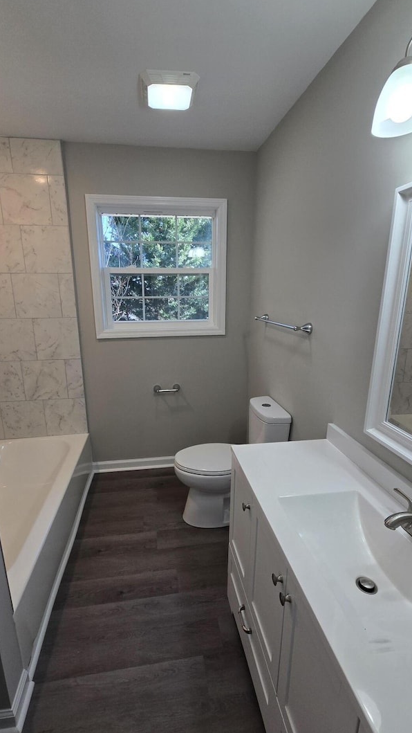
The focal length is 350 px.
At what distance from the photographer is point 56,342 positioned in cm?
248

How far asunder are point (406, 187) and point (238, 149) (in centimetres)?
169

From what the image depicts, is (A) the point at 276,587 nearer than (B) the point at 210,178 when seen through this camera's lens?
Yes

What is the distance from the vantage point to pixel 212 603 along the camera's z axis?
1642 mm

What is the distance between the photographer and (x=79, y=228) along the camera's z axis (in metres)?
2.38

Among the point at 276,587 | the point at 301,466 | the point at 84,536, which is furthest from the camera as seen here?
the point at 84,536

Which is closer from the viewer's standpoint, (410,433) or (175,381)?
(410,433)

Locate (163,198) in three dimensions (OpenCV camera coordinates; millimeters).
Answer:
(-290, -1139, 2412)

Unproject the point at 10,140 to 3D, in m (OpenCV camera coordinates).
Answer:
(-1.19, -1.37, 2.16)

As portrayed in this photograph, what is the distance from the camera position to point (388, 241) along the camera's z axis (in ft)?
3.76

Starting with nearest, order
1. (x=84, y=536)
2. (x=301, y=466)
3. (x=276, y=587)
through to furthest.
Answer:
(x=276, y=587) < (x=301, y=466) < (x=84, y=536)

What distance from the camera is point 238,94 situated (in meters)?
1.70

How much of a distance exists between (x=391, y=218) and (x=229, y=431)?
6.89 feet

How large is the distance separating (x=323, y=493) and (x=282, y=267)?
4.33ft

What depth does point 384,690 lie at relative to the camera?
0.59m

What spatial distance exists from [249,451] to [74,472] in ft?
4.23

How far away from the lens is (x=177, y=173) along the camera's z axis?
240 cm

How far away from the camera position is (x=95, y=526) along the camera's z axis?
7.14 ft

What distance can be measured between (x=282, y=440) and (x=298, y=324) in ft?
2.12

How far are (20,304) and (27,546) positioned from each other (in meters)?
1.56

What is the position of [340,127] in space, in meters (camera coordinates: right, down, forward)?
(0.53, -0.94, 1.39)

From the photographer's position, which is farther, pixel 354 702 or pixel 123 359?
pixel 123 359

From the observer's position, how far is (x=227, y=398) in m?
2.83
